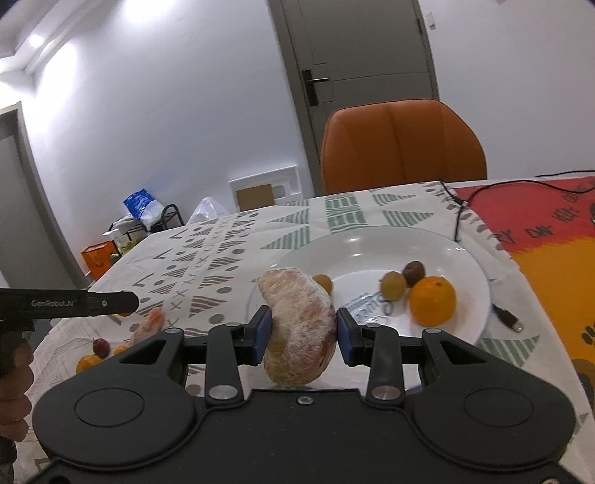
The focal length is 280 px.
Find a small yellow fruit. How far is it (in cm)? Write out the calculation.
Location: (393, 285)
Endpoints: (393, 271), (393, 301)
Apparent size = 301 - 271 = 30 px
Actual size ≈ 2.6 cm
Depth = focal length * actual size / apparent size = 280 * 2.6 / 30 = 24.3 cm
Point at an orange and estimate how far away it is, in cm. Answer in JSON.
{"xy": [432, 298], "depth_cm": 19.6}
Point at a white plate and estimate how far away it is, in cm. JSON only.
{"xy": [356, 257], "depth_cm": 29.5}
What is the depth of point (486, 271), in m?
0.242
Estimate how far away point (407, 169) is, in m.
0.733
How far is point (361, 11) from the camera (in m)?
1.168
